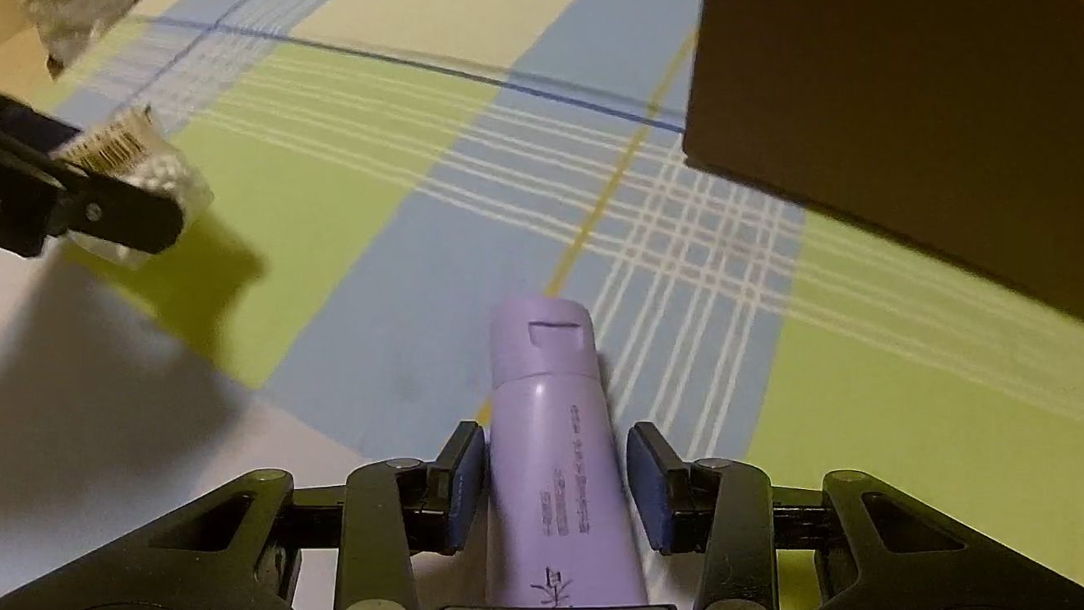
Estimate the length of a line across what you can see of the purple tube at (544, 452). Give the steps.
True size: about 2.8 cm
Edge pixels: (489, 454), (618, 450)
Size in pixels = sqrt((618 - 489)^2 + (454 - 450)^2) = 129 px
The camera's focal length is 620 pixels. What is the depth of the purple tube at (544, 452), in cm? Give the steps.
Depth = focal length * true size / size in pixels = 620 * 2.8 / 129 = 13.5 cm
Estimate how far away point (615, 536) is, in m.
0.118
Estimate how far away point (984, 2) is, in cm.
12.9
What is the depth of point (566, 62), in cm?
27.9
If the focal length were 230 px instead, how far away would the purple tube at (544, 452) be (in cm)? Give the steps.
Depth = focal length * true size / size in pixels = 230 * 2.8 / 129 = 5.0 cm
